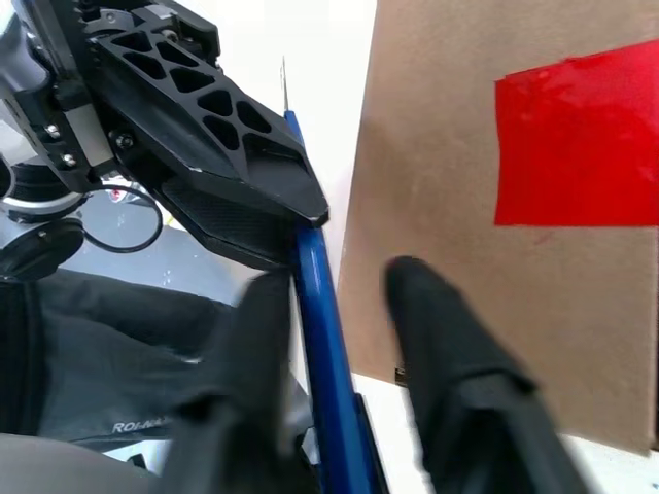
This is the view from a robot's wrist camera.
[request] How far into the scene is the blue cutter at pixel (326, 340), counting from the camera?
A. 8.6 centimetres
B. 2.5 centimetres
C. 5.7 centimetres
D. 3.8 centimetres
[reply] A
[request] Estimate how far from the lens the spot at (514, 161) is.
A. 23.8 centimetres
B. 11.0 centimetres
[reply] B
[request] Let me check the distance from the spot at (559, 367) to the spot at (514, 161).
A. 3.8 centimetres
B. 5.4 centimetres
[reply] B
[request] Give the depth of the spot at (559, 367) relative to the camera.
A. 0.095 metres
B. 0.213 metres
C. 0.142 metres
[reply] A
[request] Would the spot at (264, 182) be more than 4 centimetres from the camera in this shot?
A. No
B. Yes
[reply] B
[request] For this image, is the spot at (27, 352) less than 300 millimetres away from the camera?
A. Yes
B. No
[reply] B
